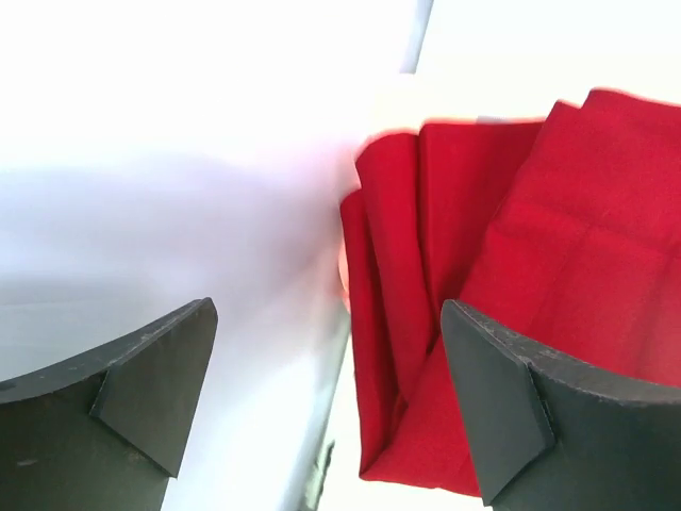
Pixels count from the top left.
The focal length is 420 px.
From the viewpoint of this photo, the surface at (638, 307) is twenty centimetres away.
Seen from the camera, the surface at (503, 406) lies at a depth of nine centimetres.
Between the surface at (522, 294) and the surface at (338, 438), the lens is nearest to the surface at (522, 294).
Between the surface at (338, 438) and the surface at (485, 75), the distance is thirty-three centimetres.
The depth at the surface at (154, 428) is ten centimetres.
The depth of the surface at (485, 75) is thirty-two centimetres.
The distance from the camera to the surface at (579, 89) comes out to thirty centimetres.
